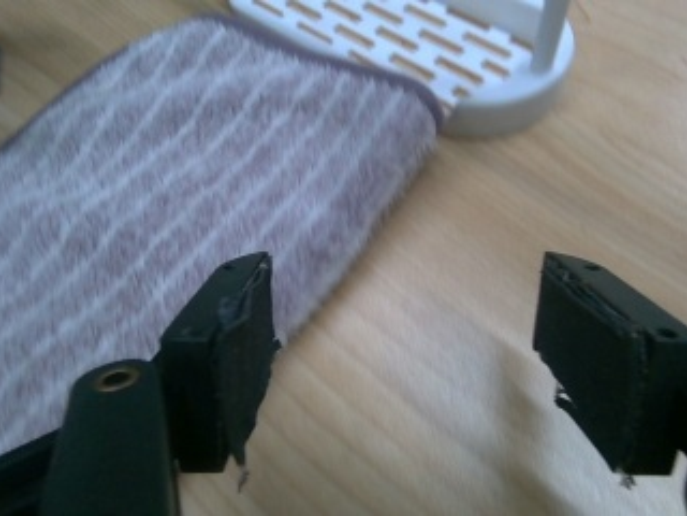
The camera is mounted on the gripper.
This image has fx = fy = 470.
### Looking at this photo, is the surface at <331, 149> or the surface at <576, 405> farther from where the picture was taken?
The surface at <331, 149>.

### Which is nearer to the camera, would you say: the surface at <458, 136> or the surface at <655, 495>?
The surface at <655, 495>.

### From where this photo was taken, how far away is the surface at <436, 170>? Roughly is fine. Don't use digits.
Sixteen centimetres.

